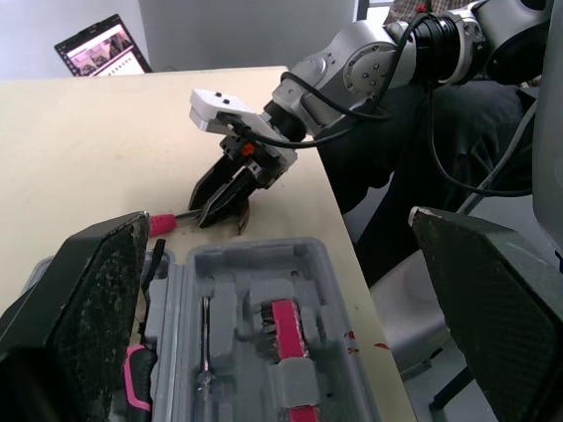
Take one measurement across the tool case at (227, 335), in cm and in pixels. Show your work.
Physical size ≈ 13.9 cm
Edge pixels: (146, 341), (351, 328)
Size in pixels = sqrt((351 - 146)^2 + (341 - 328)^2) = 205 px
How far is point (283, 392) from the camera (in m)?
0.235
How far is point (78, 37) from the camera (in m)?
0.890
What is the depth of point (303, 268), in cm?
31.9
